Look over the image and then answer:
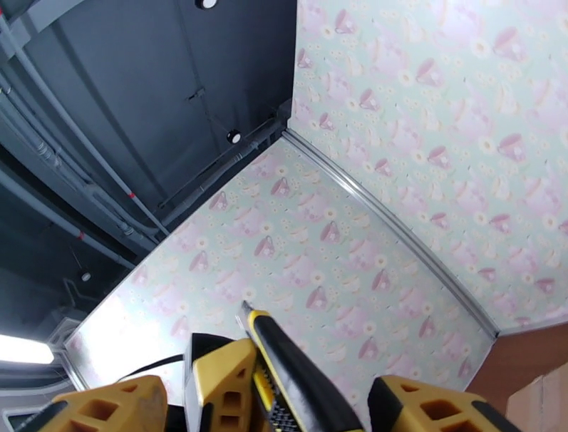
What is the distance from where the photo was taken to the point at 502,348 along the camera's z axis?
0.582 m

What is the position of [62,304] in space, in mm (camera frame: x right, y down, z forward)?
(-2454, 934, 2499)

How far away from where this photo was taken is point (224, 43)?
2.497 meters

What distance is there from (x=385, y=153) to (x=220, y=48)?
2.488 meters

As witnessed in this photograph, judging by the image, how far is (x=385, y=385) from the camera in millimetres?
77

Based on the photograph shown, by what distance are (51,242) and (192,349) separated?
2722mm

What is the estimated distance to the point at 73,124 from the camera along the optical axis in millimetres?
1664

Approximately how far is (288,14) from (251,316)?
3544 mm

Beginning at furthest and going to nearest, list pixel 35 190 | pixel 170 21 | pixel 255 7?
1. pixel 255 7
2. pixel 170 21
3. pixel 35 190

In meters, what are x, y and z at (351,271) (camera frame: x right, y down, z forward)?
(0.185, 0.151, 0.797)

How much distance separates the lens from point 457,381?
0.658 meters

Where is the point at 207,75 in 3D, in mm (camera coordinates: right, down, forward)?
(-740, -1399, 2641)

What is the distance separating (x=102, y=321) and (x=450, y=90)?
103.9 cm

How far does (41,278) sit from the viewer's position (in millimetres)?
2097

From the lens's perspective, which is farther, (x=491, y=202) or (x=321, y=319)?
(x=321, y=319)

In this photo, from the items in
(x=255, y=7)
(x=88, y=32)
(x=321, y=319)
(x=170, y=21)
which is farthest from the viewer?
(x=255, y=7)

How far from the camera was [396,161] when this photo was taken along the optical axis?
2.254 ft

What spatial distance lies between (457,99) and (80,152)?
2.471 m

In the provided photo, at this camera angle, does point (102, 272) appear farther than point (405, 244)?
Yes

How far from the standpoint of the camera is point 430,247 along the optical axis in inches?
30.92

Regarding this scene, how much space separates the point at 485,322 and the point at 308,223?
63.7cm

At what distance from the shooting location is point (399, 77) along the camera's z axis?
51.2 cm

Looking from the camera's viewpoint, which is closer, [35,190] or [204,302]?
[204,302]
